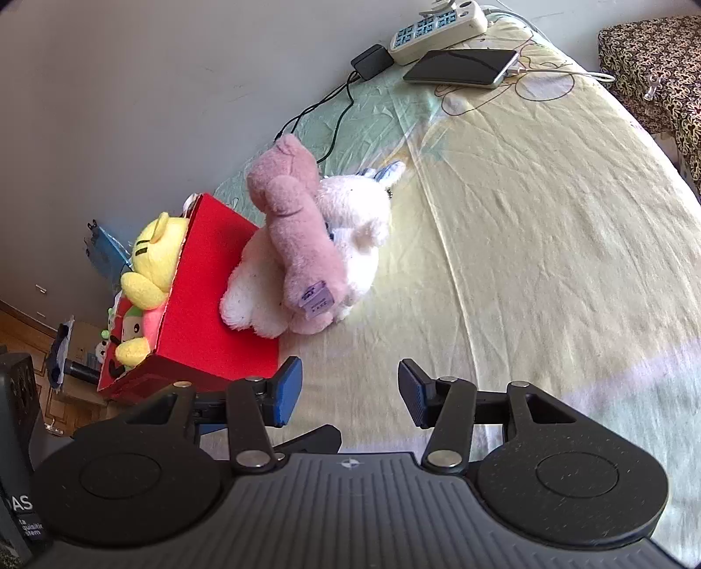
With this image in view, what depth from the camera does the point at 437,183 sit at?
27.7 centimetres

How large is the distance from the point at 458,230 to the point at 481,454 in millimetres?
161

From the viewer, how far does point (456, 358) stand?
199 millimetres

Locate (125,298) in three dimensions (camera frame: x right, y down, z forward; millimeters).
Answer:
(-372, 24, 444)

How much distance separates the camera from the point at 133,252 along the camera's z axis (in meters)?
0.27

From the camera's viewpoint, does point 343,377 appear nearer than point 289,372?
No

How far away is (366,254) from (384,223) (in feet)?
0.10

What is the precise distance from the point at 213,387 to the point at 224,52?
0.57 metres

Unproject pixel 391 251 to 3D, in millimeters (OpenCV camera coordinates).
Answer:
(34, -28, 277)

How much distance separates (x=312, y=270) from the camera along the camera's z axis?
0.19 m

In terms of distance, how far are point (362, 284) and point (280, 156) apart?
11.6 centimetres

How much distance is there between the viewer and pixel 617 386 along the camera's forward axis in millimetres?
124

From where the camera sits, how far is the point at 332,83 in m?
0.54

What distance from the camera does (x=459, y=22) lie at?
0.33 meters

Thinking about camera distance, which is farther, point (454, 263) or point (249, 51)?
point (249, 51)

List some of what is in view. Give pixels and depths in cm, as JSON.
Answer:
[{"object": "red box", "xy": [210, 306], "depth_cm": 27.2}, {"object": "pink plush bear", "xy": [298, 236], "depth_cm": 20.0}, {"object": "power strip", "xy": [438, 26], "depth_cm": 35.2}, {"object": "yellow-green sheet", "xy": [525, 244], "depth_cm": 19.7}, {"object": "white plush", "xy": [355, 231], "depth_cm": 24.3}, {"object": "yellow plush", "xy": [153, 258], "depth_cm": 26.1}]

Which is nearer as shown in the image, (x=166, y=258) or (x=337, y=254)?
(x=337, y=254)

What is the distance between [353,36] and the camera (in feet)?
1.50
